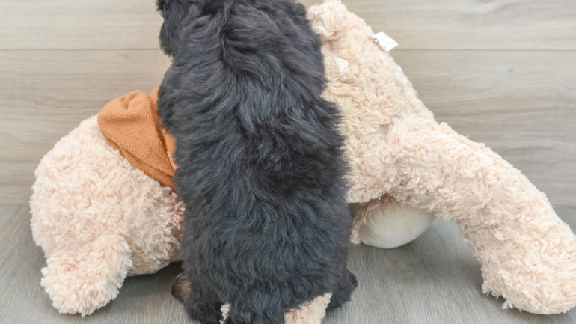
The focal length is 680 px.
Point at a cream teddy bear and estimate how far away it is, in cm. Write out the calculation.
Location: (385, 183)
Opposite edges: (31, 206), (538, 192)
Apparent size = sqrt((538 - 31)^2 + (206 - 192)^2) = 507 px
Physical size: about 49.2 cm
Depth = focal length * physical size / apparent size = 680 * 49.2 / 507 = 66.0 cm
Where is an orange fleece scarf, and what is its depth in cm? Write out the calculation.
Location: (140, 134)
Opposite edges: (116, 99), (174, 188)
Apparent size = sqrt((174 - 116)^2 + (188 - 99)^2) = 106 px
Physical size: about 10.5 cm
Depth = focal length * physical size / apparent size = 680 * 10.5 / 106 = 67.4 cm
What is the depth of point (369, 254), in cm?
76.0
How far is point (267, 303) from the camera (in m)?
0.56
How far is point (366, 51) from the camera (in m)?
0.65
